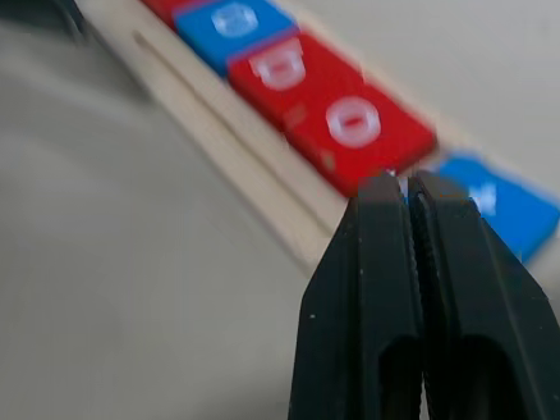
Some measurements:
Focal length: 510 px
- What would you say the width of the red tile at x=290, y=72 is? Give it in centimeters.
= 3.1
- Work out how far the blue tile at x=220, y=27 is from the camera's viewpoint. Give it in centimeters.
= 16.8
